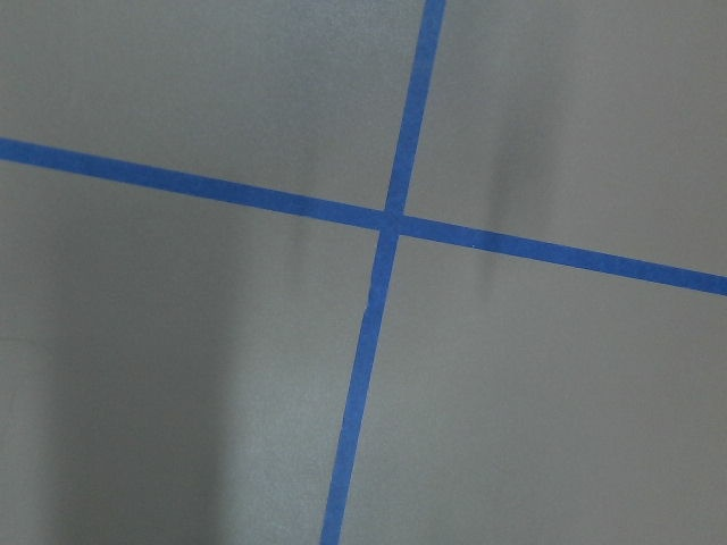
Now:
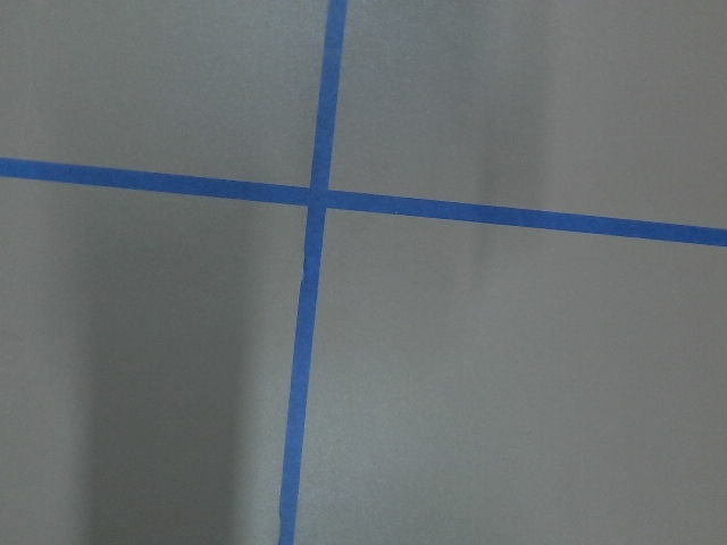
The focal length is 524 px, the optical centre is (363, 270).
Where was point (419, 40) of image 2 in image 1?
[518, 59]
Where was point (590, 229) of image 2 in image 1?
[671, 279]
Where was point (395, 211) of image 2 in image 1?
[472, 244]
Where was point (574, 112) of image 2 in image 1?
[670, 154]
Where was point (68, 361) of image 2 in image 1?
[100, 380]
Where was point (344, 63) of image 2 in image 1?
[434, 76]
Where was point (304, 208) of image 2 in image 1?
[376, 232]
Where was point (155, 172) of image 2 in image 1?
[214, 178]
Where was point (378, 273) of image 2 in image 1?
[447, 308]
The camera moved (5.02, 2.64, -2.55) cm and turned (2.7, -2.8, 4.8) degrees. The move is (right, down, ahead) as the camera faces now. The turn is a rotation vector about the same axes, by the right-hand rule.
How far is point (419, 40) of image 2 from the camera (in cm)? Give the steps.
In image 1: (518, 59)
Lens distortion: small
With the camera's turn undone = (518, 59) rotated by (-2.7, 2.8, -4.8) degrees = (526, 71)
Shift in x = 526 − 419 = 107 px
Pixels from centre = 526 − 363 = 163 px
Depth = (focal length × move right − pixels from centre × move ahead) ÷ shift = (524 × 5.02 − 163 × (-2.55)) ÷ 107 = (2630.48 − (-415.65)) ÷ 107 = 3046.13 ÷ 107 = 28.5 cm
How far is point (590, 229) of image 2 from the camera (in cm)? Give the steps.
In image 1: (671, 279)
Lens distortion: small
With the camera's turn undone = (671, 279) rotated by (-2.7, 2.8, -4.8) degrees = (707, 277)
Shift in x = 707 − 590 = 117 px
Pixels from centre = 707 − 363 = 344 px
Depth = (focal length × move right − pixels from centre × move ahead) ÷ shift = (524 × 5.02 − 344 × (-2.55)) ÷ 117 = (2630.48 − (-877.2)) ÷ 117 = 3507.68 ÷ 117 = 30.0 cm
